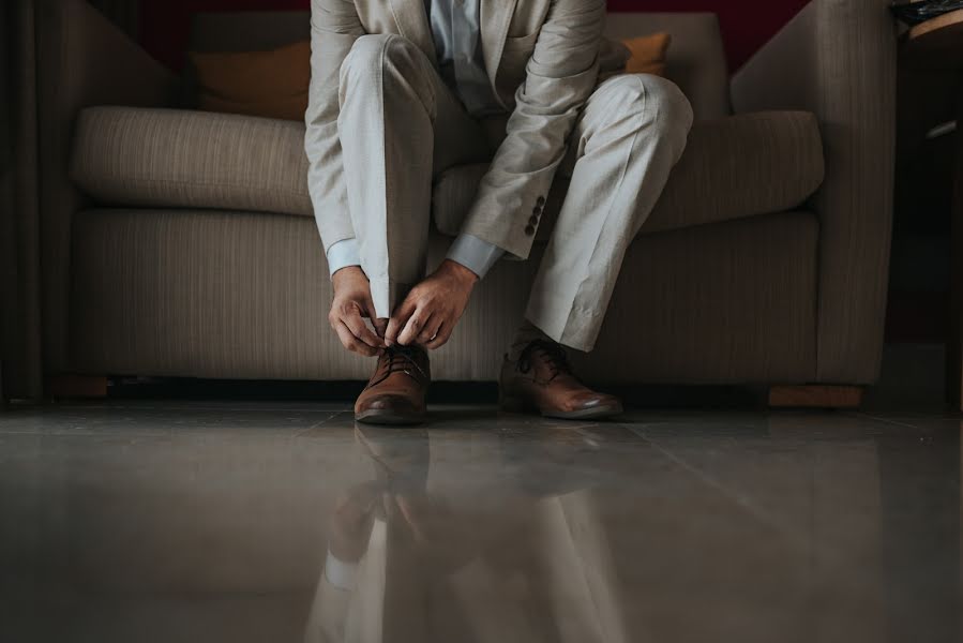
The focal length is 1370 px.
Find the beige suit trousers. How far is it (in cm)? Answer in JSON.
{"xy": [447, 137], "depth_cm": 227.4}
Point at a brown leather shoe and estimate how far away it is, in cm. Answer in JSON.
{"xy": [551, 386], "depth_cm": 216.6}
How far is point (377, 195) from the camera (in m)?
2.071
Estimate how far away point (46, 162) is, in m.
2.372
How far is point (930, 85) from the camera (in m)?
3.145
